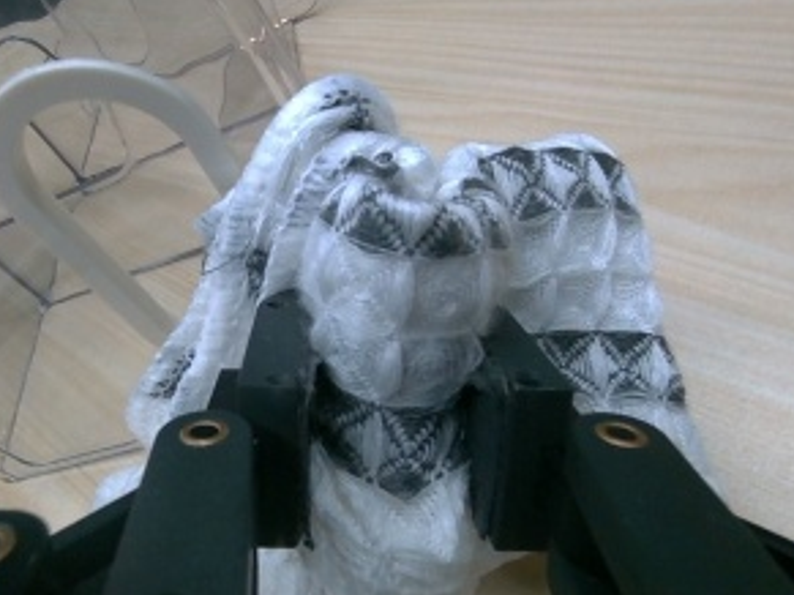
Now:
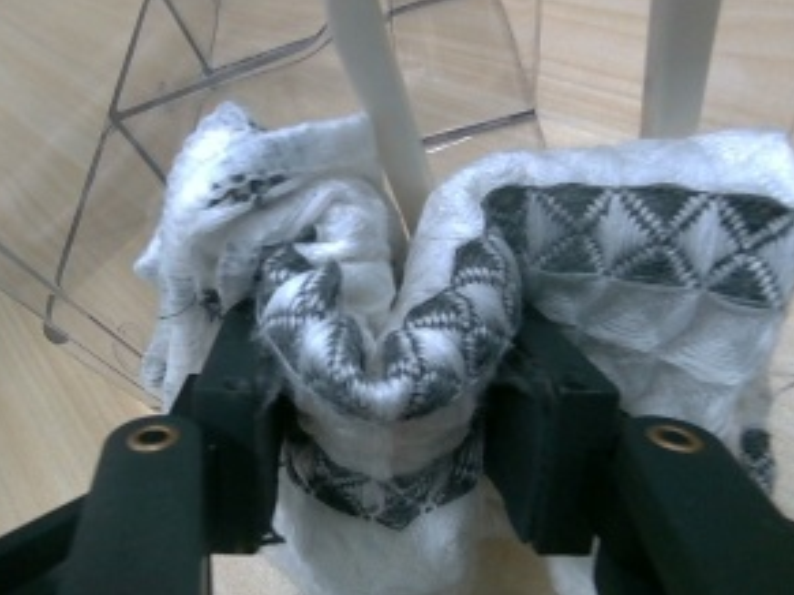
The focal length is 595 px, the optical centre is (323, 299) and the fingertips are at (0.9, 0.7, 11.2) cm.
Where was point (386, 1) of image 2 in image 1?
[217, 120]
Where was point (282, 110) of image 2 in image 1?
[136, 211]
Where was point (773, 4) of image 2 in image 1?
[501, 100]
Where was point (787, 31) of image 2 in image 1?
[505, 120]
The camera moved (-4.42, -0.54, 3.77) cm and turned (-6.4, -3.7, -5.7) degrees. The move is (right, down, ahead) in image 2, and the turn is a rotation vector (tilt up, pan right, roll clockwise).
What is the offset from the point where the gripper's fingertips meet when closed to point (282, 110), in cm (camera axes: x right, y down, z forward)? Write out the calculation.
In image 1: (136, 211)
Lens distortion: small
Corrected for the turn = (136, 211) rotated by (6.4, 3.7, 5.7) degrees = (186, 127)
Parallax in x = 186 - 282 = -96 px
Pixels from centre = 186 - 323 = -137 px
Depth = (focal length * move right - pixels from centre * move ahead) / parallax = (595 * (-4.42) - (-137) * 3.77) / (-96) = (-2629.9 - (-516.49)) / (-96) = -2113.41 / (-96) = 22.0 cm
Right of the camera = (x - centre x) * depth / focal length = (282 - 323) * 22.0 / 595 = -1.5 cm
Down from the camera = (y - centre y) * depth / focal length = (110 - 299) * 22.0 / 595 = -7.0 cm
Offset = (right, down, depth) - fingertips = (-1.5, -7.0, 22.0) - (0.9, 0.7, 11.2) = (-2.4, -7.7, 10.8) cm
Is that point where the fingertips would close? no
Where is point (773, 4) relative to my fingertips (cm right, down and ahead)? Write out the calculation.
In image 1: (501, 100)
Lens distortion: small
Corrected for the turn = (501, 100) rotated by (6.4, 3.7, 5.7) degrees = (577, 40)
Parallax in x = 577 - 773 = -196 px
Pixels from centre = 577 - 323 = 254 px
Depth = (focal length * move right - pixels from centre * move ahead) / parallax = (595 * (-4.42) - 254 * 3.77) / (-196) = (-2629.9 - 957.58) / (-196) = -3587.48 / (-196) = 18.3 cm
Right of the camera: about 14.0 cm
Down from the camera: about -9.2 cm
Offset = (right, down, depth) - fingertips = (14.0, -9.2, 18.3) - (0.9, 0.7, 11.2) = (13.1, -9.9, 7.1) cm
Is that point where the fingertips would close? no
